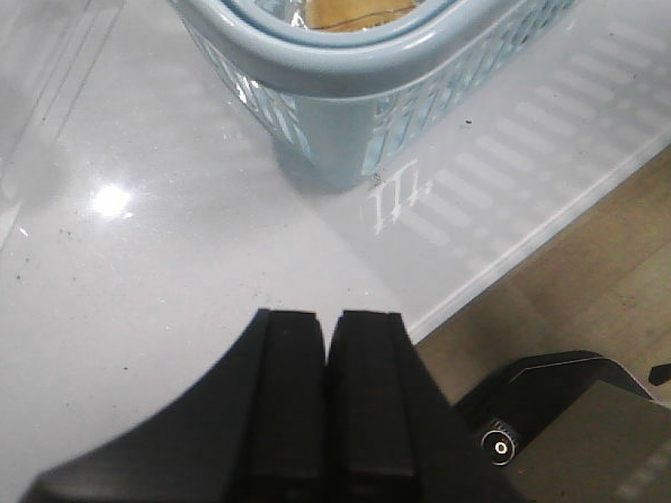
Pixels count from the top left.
- Distance from camera to pixel [55, 446]: does it exceed 60 centimeters?
- No
- Distance from camera to the basket @ [339, 78]: does it exceed 30 centimeters?
- No
- Distance from camera to the bread @ [351, 1]: does it exceed 18 centimeters?
- Yes
- Distance from camera to pixel [350, 146]: does it exceed 40 centimeters?
- No
- Distance from camera to pixel [421, 259]: does it exceed 80 centimeters?
- No
- Distance from camera to pixel [181, 214]: does it exceed 25 centimeters?
- Yes
- For my depth test, please say which of pixel [369, 377] and pixel [110, 414] is the farther object.
- Pixel [110, 414]
- distance camera pixel [212, 154]
Give it in centimeters.
- 37 centimeters
